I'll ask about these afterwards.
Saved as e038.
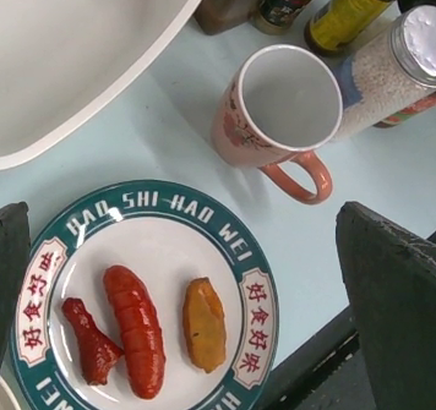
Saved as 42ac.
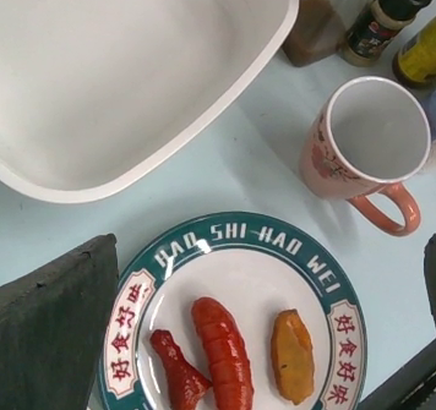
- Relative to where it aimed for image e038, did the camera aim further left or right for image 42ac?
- left
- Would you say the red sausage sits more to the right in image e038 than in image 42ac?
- no
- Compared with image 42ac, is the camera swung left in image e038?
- no
